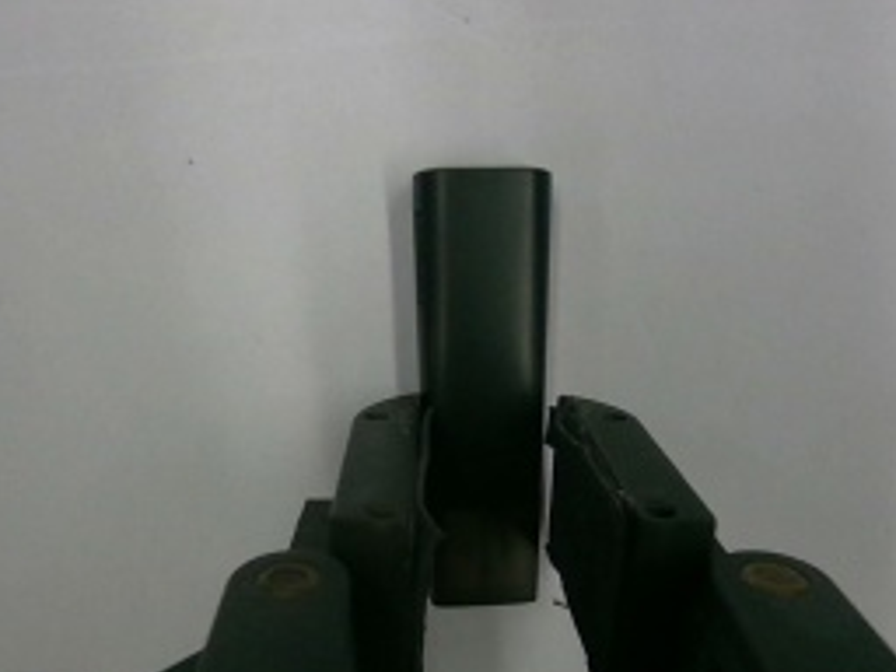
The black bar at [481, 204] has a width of 0.014 m.
